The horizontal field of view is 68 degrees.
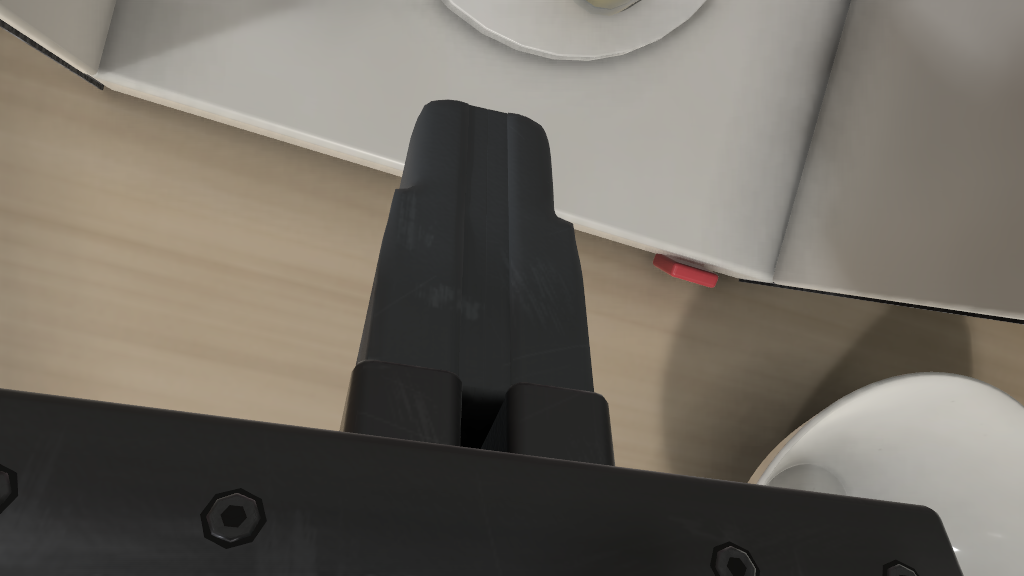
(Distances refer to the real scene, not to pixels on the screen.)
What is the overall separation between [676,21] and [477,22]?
0.085m

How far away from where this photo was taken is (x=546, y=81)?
1.040 feet

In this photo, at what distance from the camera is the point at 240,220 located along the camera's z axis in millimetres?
326

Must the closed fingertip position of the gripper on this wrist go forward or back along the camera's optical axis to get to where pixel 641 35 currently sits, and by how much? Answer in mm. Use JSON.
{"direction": "forward", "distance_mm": 187}

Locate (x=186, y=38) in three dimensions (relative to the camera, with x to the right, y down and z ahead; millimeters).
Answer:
(-119, -91, 280)

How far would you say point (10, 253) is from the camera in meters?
0.305

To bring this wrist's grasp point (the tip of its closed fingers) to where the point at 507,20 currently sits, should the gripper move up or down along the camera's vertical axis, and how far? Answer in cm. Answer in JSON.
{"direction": "up", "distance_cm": 9.0}

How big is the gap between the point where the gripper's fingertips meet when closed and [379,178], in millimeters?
218

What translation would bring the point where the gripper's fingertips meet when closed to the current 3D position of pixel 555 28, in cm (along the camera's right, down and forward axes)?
(2.6, -8.8, 17.7)

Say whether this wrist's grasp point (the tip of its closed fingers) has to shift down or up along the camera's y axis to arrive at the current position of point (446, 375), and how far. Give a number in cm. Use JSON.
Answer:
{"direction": "down", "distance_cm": 2.5}

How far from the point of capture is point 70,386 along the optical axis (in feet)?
1.032

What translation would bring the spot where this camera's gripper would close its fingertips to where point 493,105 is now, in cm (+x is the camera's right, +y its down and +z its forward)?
(0.1, -5.9, 18.2)

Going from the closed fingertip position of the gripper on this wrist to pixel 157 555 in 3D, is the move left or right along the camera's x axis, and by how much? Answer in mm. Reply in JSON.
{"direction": "left", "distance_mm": 17}

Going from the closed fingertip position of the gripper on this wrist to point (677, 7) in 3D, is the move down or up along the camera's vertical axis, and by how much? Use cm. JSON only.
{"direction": "up", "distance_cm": 10.2}

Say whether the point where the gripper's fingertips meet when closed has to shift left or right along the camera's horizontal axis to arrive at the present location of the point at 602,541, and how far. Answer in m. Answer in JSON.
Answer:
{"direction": "right", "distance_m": 0.017}

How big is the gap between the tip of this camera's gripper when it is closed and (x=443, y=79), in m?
0.189

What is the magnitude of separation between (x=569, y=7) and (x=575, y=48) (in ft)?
0.053

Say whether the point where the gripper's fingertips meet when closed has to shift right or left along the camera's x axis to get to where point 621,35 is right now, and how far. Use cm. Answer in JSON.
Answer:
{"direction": "right", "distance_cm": 5.4}

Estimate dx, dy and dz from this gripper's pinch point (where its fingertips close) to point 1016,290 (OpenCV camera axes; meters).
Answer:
(0.163, 0.016, 0.104)
